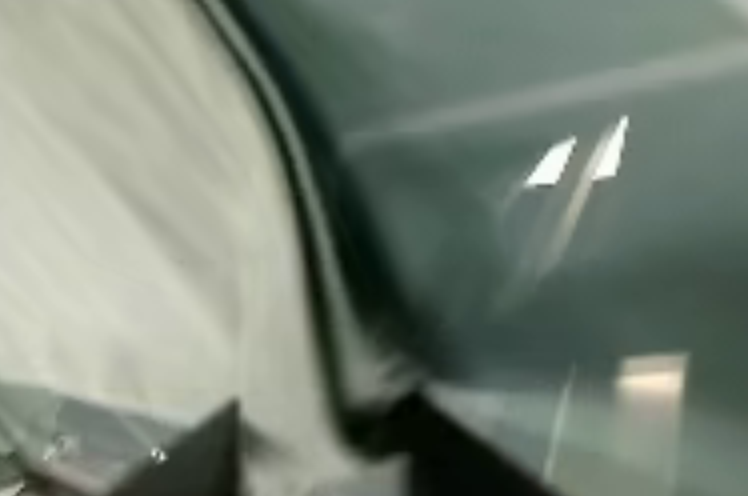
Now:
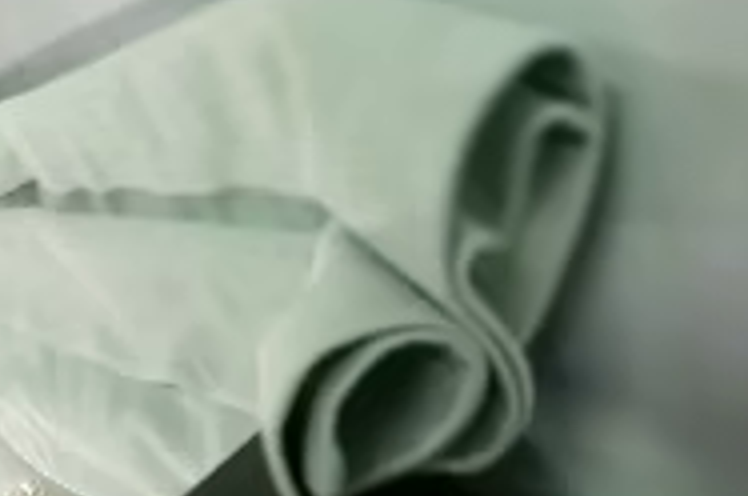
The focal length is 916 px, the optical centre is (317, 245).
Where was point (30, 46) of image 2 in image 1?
out of view
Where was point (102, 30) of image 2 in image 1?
out of view
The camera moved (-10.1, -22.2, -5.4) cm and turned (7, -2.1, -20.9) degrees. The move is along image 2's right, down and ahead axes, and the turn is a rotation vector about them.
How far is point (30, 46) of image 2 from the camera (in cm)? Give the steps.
Match in image 1: out of view, so can't triangulate
Estimated depth ~ 26.6 cm
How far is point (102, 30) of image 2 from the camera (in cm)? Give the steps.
Match in image 1: out of view, so can't triangulate
Estimated depth ~ 22.7 cm
